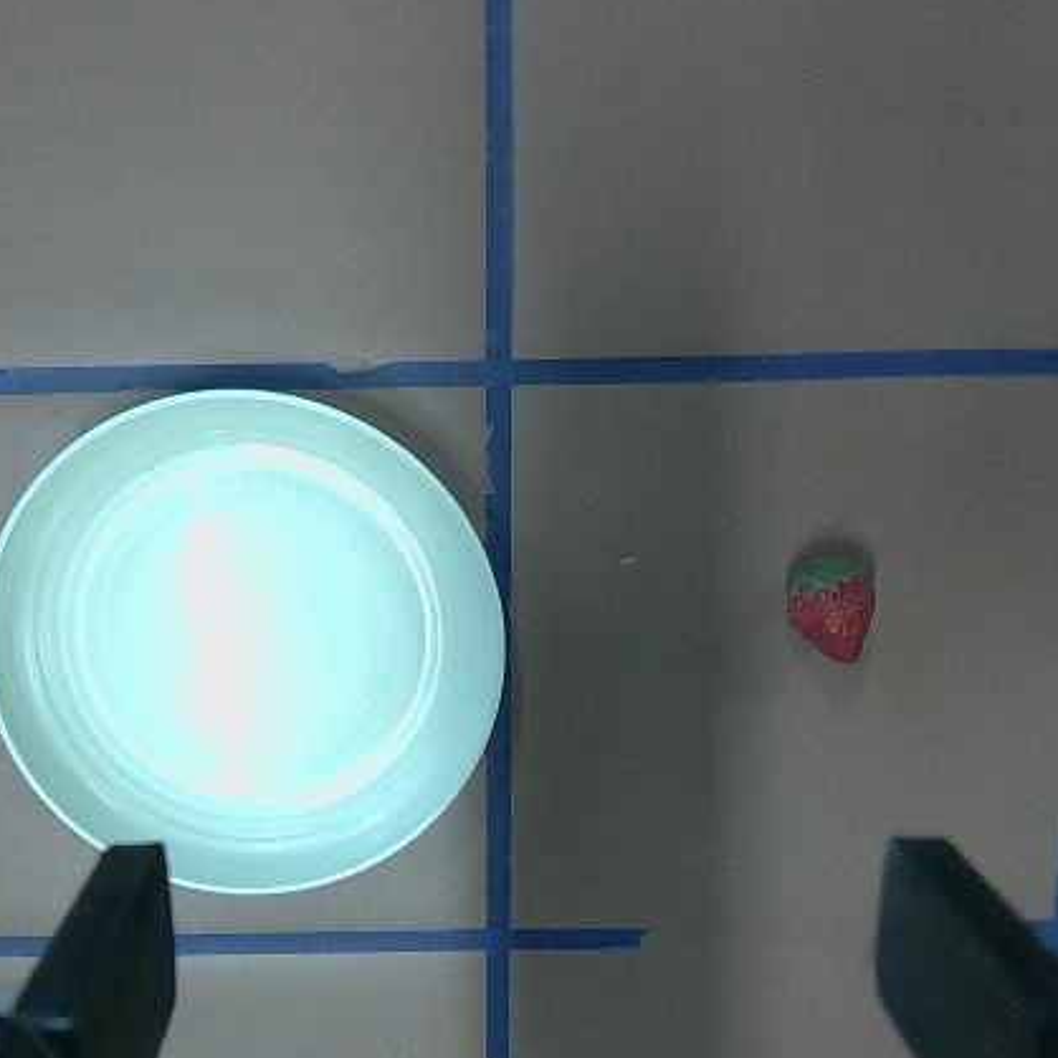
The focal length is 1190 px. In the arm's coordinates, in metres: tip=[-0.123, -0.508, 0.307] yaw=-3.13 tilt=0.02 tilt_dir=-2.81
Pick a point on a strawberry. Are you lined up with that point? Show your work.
Strawberry: at (831, 591)
Spot straight below the gripper: (473, 537)
Offset right in the picture ~ 0.132 m
Offset up in the picture ~ -0.022 m
Picture right, in the arm's axes = (cos(yaw), sin(yaw)) = (cos(-3.13), sin(-3.13)) = (-1.000, -0.012)
Picture up, in the arm's axes = (-sin(yaw), cos(yaw)) = (0.012, -1.000)
Move = offset right * picture right + offset up * picture up = 0.132 * (-1.000, -0.012) + (-0.022) * (0.012, -1.000) = (-0.132, 0.020) m
New position = tip + move = (-0.123, -0.508) + (-0.132, 0.020) = (-0.255, -0.488) m
Distance to move = sqrt((-0.132)**2 + 0.020**2) = 0.134 m
Lined up (within 0.02 m)? 0.134 >= 0.02, so no
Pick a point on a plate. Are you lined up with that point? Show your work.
Plate: at (241, 611)
Spot straight below the gripper: (473, 537)
Offset right in the picture ~ -0.091 m
Offset up in the picture ~ -0.031 m
Picture right, in the arm's axes = (cos(yaw), sin(yaw)) = (cos(-3.13), sin(-3.13)) = (-1.000, -0.012)
Picture up, in the arm's axes = (-sin(yaw), cos(yaw)) = (0.012, -1.000)
Move = offset right * picture right + offset up * picture up = -0.091 * (-1.000, -0.012) + (-0.031) * (0.012, -1.000) = (0.091, 0.032) m
New position = tip + move = (-0.123, -0.508) + (0.091, 0.032) = (-0.032, -0.476) m
Distance to move = sqrt(0.091**2 + 0.032**2) = 0.096 m
Lined up (within 0.02 m)? 0.096 >= 0.02, so no
